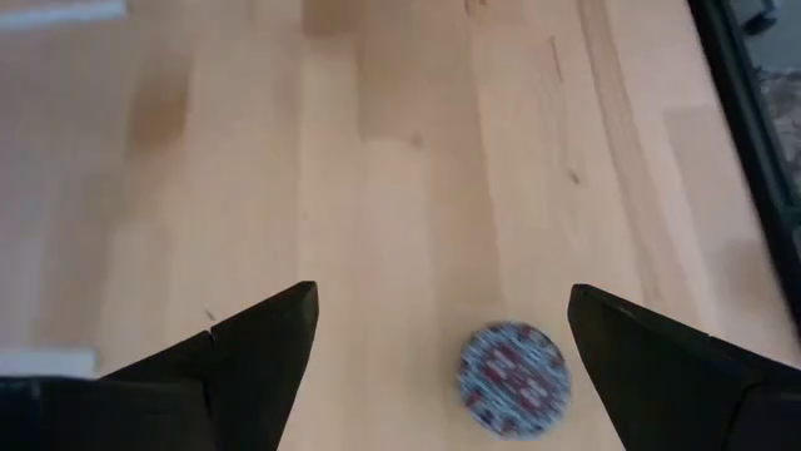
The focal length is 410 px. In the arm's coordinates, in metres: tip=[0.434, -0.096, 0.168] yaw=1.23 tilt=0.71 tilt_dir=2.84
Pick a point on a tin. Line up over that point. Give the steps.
Tin: at (513, 375)
Going straight down, the gripper lands at: (429, 349)
Offset right in the picture ~ 0.047 m
Offset up in the picture ~ -0.017 m
Picture right, in the arm's axes = (cos(yaw), sin(yaw)) = (cos(1.23), sin(1.23)) = (0.334, 0.942)
Picture up, in the arm's axes = (-sin(yaw), cos(yaw)) = (-0.942, 0.334)
Move = offset right * picture right + offset up * picture up = 0.047 * (0.334, 0.942) + (-0.017) * (-0.942, 0.334) = (0.032, 0.039) m
Target = tip + move = (0.434, -0.096) + (0.032, 0.039) = (0.466, -0.057) m
Distance to move = sqrt(0.032**2 + 0.039**2) = 0.050 m
Lined up already (within 0.02 m)? 0.050 >= 0.02, so no
